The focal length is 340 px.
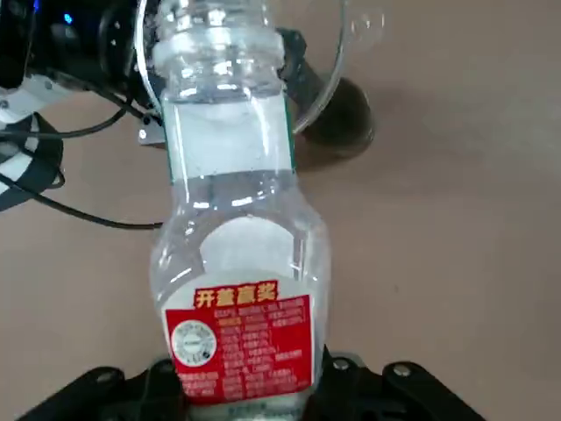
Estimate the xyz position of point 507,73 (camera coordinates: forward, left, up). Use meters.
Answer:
(0.441, -0.296, 0.182)

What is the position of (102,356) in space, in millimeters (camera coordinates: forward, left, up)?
(703, 373, -302)

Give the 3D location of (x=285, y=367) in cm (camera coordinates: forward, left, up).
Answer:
(9.5, -0.1, -4.3)

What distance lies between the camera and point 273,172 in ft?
0.336

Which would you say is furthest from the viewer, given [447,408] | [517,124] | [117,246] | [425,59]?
[117,246]

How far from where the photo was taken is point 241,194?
99mm

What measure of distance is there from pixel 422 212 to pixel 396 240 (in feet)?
0.178

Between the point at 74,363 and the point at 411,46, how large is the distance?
88.5 centimetres

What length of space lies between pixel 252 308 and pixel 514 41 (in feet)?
1.719

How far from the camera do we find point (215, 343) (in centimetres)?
9.3

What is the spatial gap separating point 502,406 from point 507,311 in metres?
0.134

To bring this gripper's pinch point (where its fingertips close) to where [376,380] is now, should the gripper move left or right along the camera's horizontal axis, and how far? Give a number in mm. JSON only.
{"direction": "right", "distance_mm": 36}

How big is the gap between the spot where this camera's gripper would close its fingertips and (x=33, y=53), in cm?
22.5

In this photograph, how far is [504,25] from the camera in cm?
43.9

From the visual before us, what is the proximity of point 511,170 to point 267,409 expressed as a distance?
481 millimetres

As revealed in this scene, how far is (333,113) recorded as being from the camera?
380 millimetres

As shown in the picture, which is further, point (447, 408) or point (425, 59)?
point (425, 59)

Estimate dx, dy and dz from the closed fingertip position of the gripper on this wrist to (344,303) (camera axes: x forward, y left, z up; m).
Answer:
(0.375, -0.107, -0.089)

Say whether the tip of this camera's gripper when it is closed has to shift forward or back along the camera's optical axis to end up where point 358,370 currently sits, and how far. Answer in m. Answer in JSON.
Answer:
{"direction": "back", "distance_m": 0.054}

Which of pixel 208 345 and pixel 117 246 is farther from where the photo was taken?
pixel 117 246

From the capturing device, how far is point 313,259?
100 mm

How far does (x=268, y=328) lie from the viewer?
0.309ft

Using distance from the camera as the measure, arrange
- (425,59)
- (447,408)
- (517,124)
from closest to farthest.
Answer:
(447,408) < (517,124) < (425,59)

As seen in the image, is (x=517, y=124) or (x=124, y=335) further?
(x=124, y=335)

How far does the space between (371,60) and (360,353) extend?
17.48 inches

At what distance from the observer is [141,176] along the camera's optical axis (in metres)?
0.641

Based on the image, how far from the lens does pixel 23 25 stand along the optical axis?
7.66 inches
